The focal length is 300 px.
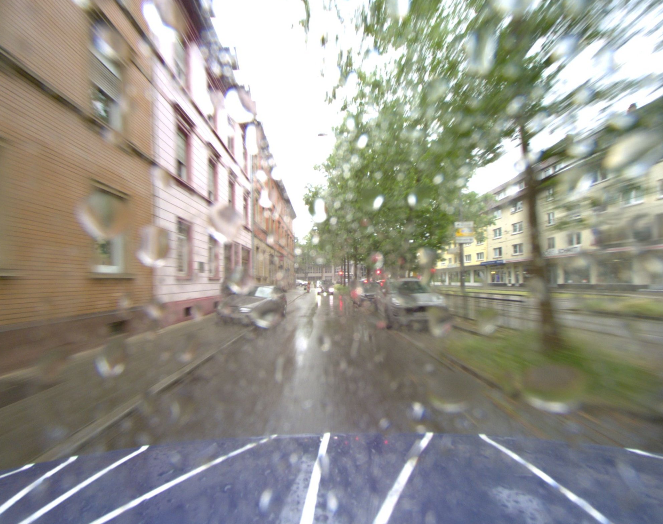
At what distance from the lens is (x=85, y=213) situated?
611 cm

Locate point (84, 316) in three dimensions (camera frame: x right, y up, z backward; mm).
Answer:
(-4923, -1091, -5900)

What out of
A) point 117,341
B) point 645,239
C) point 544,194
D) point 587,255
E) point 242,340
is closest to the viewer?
point 544,194

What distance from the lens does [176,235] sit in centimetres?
1011

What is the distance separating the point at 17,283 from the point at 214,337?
4.63 meters

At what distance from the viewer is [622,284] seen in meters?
25.9

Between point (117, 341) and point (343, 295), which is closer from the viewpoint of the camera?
point (117, 341)

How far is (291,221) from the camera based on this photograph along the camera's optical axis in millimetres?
47253

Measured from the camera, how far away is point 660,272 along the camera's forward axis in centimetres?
2760

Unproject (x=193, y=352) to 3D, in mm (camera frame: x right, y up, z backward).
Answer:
(-3182, -2084, -6771)

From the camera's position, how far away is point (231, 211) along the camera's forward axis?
54.5ft

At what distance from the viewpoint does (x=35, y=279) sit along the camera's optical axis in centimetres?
493

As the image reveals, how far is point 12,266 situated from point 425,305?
862 centimetres

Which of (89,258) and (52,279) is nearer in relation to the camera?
(52,279)

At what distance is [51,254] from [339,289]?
127ft

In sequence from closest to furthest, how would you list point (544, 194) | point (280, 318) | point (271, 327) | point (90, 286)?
point (544, 194)
point (90, 286)
point (271, 327)
point (280, 318)

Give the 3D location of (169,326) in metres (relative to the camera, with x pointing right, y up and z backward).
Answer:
(-4.89, -1.95, -8.95)

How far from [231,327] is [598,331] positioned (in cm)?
1103

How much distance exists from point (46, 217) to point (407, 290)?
9.09 meters

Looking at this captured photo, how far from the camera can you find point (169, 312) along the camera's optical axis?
29.4 feet

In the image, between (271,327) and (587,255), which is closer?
(271,327)

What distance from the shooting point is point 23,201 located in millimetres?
4864

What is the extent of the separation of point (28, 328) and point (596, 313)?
55.4 feet
